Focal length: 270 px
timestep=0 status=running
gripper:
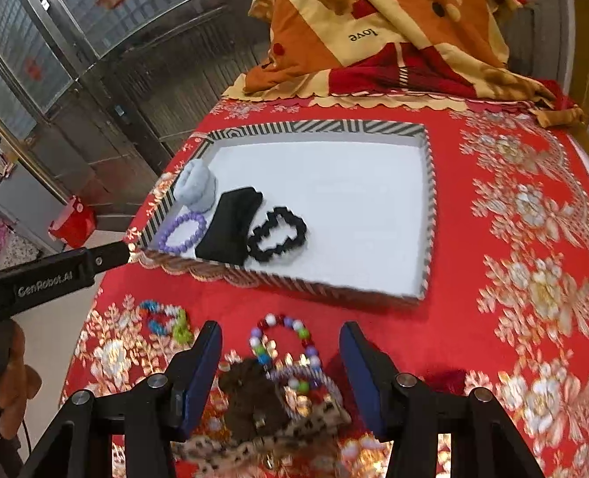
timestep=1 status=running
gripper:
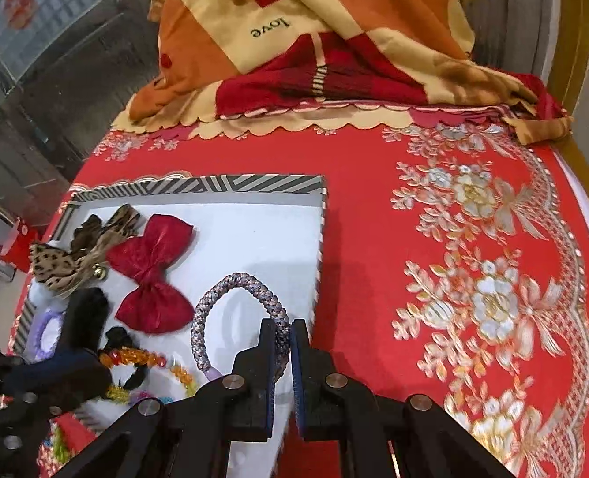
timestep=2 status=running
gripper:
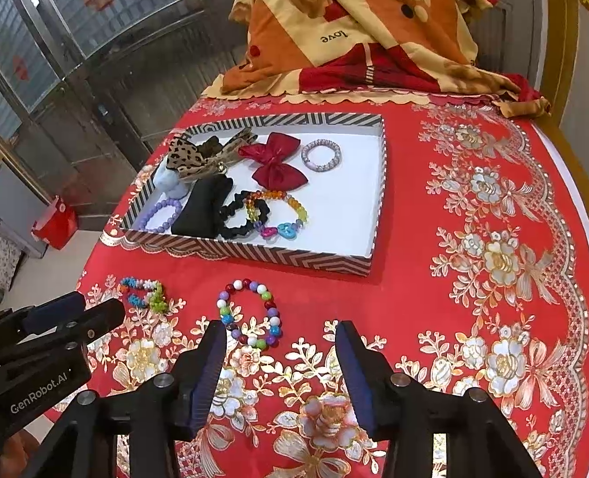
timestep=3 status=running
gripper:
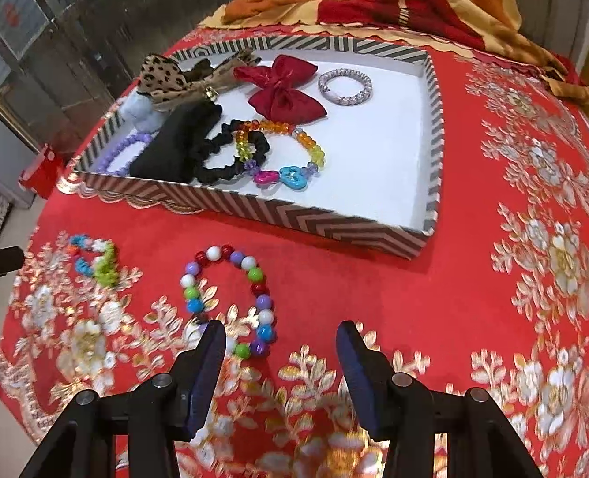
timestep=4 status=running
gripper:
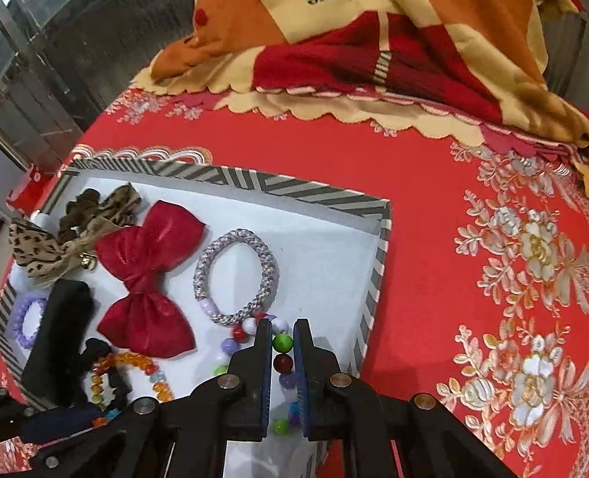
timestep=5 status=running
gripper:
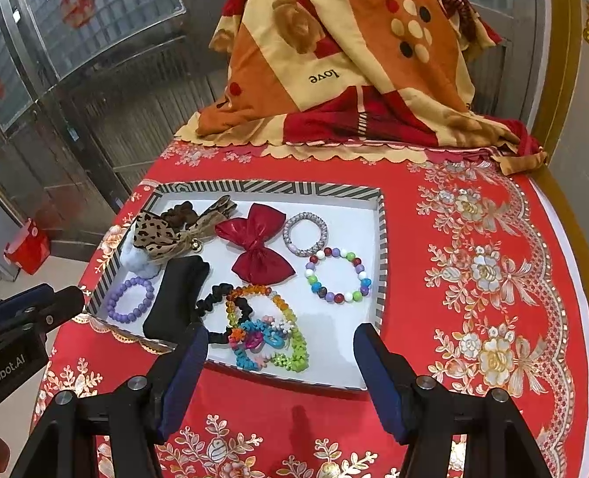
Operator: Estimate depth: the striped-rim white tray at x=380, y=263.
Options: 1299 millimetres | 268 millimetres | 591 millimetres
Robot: 268 millimetres
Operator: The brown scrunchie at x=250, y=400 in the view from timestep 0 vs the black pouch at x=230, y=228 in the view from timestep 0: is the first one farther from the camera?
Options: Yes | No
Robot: No
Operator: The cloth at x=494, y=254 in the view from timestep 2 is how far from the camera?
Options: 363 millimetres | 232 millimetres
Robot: 232 millimetres
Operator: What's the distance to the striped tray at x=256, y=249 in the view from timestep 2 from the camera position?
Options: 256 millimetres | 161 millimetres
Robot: 256 millimetres
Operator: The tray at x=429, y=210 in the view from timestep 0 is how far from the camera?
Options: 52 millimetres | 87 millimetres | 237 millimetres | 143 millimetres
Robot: 237 millimetres
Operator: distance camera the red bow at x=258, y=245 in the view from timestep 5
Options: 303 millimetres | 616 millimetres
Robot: 303 millimetres
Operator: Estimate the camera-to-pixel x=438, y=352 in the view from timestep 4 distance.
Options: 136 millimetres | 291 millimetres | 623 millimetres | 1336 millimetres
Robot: 136 millimetres
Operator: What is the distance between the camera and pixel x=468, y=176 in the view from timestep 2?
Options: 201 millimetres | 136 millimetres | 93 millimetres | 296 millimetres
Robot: 296 millimetres
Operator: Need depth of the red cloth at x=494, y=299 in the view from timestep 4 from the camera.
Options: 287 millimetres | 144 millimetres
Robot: 144 millimetres
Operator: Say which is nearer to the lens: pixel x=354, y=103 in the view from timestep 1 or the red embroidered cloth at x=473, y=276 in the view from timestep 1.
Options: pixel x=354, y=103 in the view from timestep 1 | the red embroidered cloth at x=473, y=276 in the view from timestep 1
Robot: the red embroidered cloth at x=473, y=276 in the view from timestep 1
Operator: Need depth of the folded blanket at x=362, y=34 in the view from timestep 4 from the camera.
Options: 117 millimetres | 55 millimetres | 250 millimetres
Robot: 250 millimetres
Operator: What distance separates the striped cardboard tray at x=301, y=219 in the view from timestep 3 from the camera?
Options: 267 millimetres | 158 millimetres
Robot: 158 millimetres
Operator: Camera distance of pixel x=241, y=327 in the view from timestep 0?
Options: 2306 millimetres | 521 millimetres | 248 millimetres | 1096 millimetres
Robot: 248 millimetres
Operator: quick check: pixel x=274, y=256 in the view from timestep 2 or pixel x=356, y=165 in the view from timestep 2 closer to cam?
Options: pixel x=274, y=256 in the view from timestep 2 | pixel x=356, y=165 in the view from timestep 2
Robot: pixel x=274, y=256 in the view from timestep 2
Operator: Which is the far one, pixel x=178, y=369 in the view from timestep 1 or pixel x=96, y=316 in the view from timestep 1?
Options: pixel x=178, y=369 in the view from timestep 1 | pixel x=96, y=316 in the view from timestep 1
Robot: pixel x=96, y=316 in the view from timestep 1
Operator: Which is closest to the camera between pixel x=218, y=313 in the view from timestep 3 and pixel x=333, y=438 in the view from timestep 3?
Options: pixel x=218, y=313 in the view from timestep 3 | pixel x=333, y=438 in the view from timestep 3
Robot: pixel x=333, y=438 in the view from timestep 3
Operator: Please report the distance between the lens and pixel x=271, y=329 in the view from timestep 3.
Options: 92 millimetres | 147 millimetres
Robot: 147 millimetres
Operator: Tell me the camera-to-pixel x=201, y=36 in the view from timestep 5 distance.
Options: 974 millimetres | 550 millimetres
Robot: 550 millimetres
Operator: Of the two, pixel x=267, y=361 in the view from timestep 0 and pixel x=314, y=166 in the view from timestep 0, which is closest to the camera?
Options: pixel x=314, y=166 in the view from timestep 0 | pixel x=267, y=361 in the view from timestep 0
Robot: pixel x=267, y=361 in the view from timestep 0
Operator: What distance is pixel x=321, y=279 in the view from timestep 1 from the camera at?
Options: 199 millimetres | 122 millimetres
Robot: 199 millimetres
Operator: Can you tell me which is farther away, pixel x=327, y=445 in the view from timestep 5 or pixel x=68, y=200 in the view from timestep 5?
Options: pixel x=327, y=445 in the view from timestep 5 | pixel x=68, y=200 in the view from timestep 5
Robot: pixel x=68, y=200 in the view from timestep 5
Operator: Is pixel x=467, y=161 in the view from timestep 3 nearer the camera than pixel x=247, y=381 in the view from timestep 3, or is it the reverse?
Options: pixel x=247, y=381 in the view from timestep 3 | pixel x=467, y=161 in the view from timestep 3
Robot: pixel x=247, y=381 in the view from timestep 3
